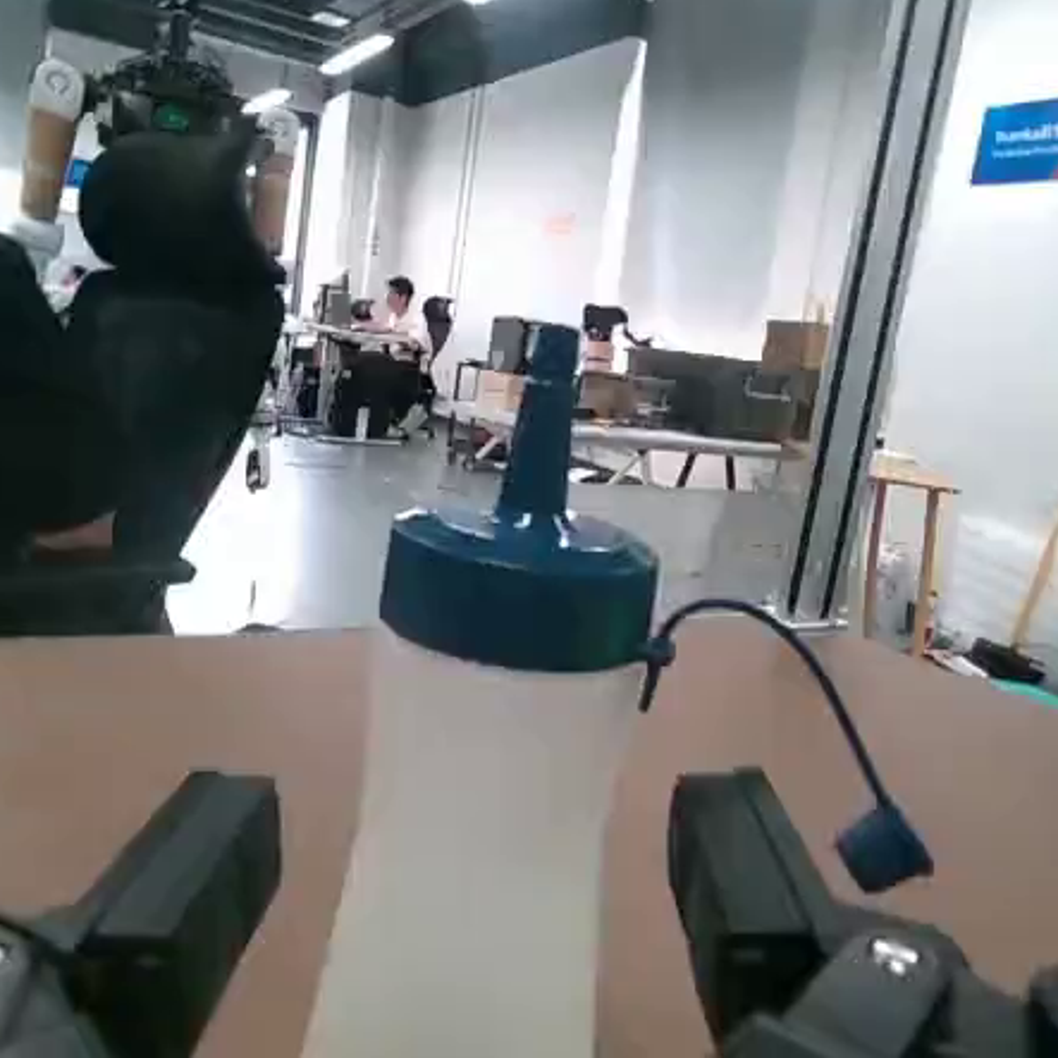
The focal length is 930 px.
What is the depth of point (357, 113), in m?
6.13
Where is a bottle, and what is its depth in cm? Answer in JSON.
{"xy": [514, 605], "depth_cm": 15.9}
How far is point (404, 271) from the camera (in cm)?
680.3
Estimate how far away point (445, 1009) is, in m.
0.17
